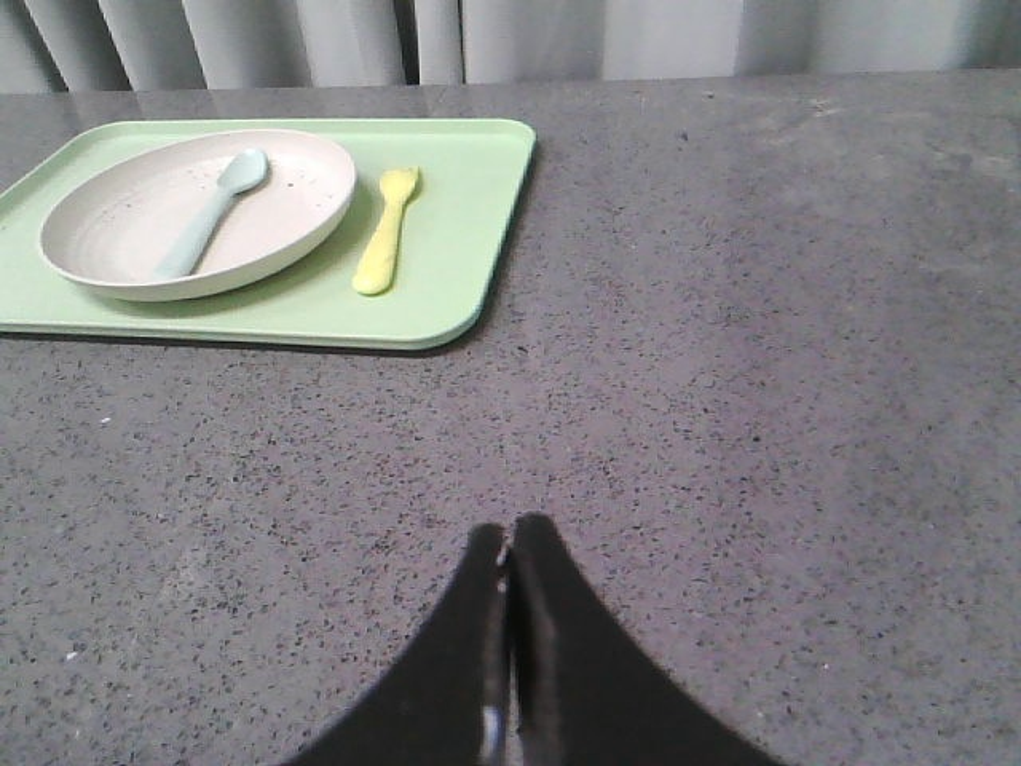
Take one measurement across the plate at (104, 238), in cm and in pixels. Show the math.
True size ≈ 19.0 cm
Edges: (44, 256), (355, 178)
Size in pixels = √((355 - 44)² + (256 - 178)²) = 321 px
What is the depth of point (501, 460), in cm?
35.0
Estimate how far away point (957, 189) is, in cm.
49.0
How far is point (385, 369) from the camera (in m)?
0.405
